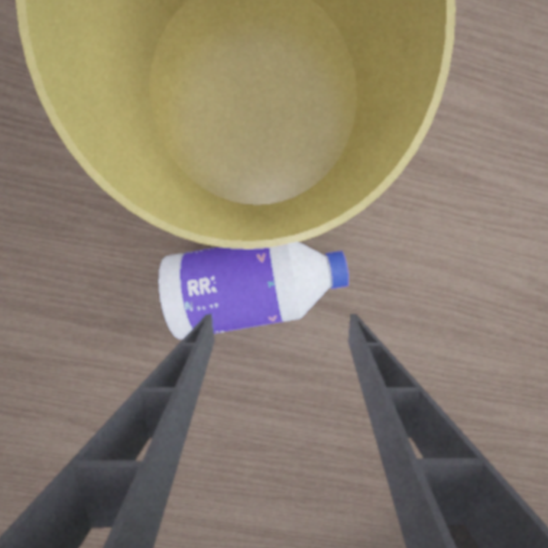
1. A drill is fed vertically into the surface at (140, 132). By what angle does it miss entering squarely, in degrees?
81
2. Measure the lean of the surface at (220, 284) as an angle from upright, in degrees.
68
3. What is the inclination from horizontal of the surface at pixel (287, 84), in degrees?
0
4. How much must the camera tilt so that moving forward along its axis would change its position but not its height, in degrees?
75
